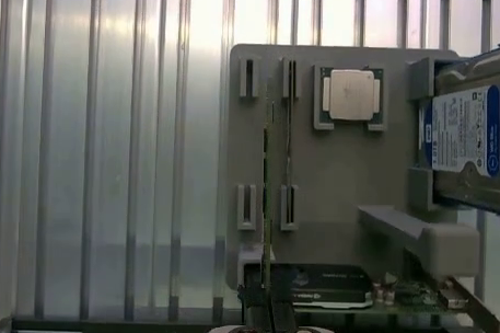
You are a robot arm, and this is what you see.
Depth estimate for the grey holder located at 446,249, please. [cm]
24.6 cm
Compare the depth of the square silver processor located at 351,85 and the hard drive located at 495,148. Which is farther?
the square silver processor
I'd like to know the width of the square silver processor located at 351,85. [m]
0.043 m
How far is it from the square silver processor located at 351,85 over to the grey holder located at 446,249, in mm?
167 mm
